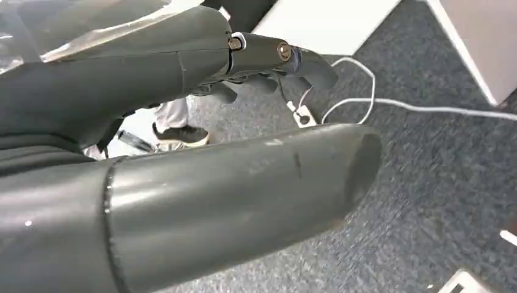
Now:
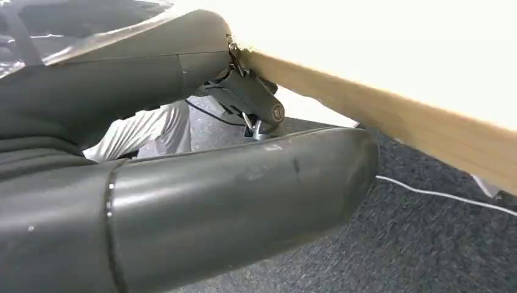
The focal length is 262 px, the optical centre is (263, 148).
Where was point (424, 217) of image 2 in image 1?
[424, 134]
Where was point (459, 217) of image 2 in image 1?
[461, 130]
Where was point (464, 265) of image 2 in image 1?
[464, 175]
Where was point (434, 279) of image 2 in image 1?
[433, 191]
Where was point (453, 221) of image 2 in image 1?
[455, 134]
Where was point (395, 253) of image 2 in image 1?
[395, 171]
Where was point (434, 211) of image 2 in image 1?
[436, 127]
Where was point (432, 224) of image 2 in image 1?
[433, 140]
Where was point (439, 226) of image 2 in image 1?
[440, 141]
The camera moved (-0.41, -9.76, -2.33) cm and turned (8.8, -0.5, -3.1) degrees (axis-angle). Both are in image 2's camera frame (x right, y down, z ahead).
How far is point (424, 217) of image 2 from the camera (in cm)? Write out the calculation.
Match in image 1: (424, 134)
Lens distortion: small
Without the rotation = (424, 134) rotated by (-8.8, 0.5, 3.1) degrees = (428, 183)
Disparity in y = 183 - 217 = -34 px
Pixels from centre = 183 - 148 = 35 px
Depth = (focal length * move down - pixels from centre * move ahead) / disparity = (262 * (-9.76) - 35 * (-2.33)) / (-34) = (-2557.12 - (-81.55)) / (-34) = -2475.57 / (-34) = 72.8 cm
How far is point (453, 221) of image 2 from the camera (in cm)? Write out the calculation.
Match in image 1: (455, 134)
Lens distortion: small
Without the rotation = (455, 134) rotated by (-8.8, 0.5, 3.1) degrees = (459, 185)
Disparity in y = 185 - 221 = -36 px
Pixels from centre = 185 - 148 = 37 px
Depth = (focal length * move down - pixels from centre * move ahead) / disparity = (262 * (-9.76) - 37 * (-2.33)) / (-36) = (-2557.12 - (-86.21)) / (-36) = -2470.91 / (-36) = 68.6 cm
